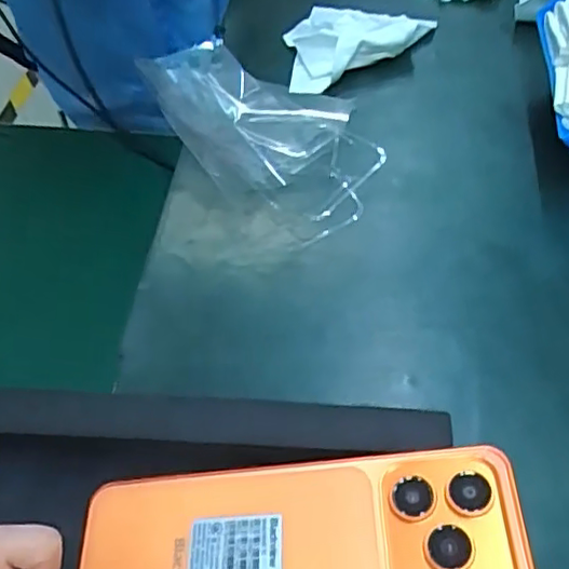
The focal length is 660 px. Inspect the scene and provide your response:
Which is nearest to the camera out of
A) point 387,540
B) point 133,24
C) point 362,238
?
point 387,540

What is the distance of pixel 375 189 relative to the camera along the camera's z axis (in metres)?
0.38

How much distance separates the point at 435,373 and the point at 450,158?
0.14 m

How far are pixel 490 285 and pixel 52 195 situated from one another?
51.4 centimetres

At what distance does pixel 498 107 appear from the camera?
0.42 m

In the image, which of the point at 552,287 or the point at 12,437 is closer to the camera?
the point at 12,437

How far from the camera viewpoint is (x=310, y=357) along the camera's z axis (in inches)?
12.48

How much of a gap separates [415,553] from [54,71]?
2.337 feet

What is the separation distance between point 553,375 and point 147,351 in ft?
0.64

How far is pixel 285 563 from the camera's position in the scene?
241 mm

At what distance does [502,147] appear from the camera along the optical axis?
39.4cm

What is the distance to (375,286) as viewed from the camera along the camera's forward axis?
349mm

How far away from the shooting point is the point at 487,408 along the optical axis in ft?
0.98

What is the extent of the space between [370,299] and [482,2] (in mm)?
274

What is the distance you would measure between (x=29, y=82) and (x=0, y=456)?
130.2 cm

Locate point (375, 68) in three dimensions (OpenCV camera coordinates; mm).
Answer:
(61, -145, 437)

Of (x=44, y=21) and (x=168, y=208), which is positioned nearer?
(x=168, y=208)

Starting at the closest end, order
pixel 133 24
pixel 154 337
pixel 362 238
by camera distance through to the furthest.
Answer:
1. pixel 154 337
2. pixel 362 238
3. pixel 133 24

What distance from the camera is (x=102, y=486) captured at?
270 millimetres

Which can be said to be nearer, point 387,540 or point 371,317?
point 387,540

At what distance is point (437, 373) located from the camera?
1.022 ft

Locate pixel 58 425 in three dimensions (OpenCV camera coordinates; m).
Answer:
(-0.092, 0.057, 0.273)

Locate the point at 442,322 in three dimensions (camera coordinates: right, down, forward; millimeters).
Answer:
(81, 19, 338)
